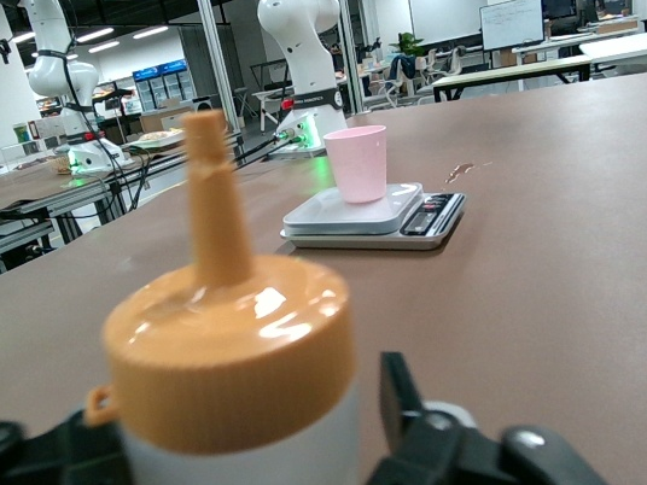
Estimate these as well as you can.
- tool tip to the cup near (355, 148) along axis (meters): 0.382
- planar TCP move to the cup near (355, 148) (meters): 0.064 right / 0.074 up
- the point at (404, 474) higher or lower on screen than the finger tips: lower
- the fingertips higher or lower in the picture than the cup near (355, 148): lower
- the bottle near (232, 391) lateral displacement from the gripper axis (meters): 0.005 left
